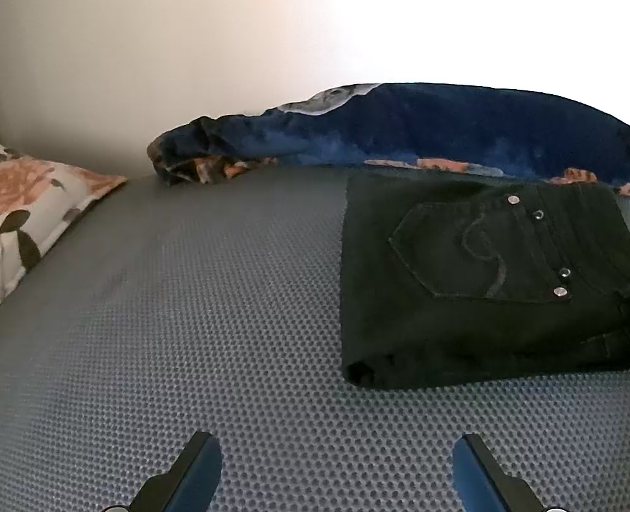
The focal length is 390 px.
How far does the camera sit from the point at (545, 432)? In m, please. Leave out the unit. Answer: 0.193
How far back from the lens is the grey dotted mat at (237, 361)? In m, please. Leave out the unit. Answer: 0.271
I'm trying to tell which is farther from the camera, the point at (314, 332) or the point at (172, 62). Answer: point at (172, 62)
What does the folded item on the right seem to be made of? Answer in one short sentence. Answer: It seems to be made of dark denim.
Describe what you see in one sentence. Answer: A folded pair of dark pants lies on a grey dotted surface, with a dark blue patterned cloth behind it, part of a floral cushion on the left, and the tips of my gripper at the bottom.
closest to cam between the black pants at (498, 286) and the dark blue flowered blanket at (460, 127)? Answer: black pants
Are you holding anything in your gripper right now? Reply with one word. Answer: No
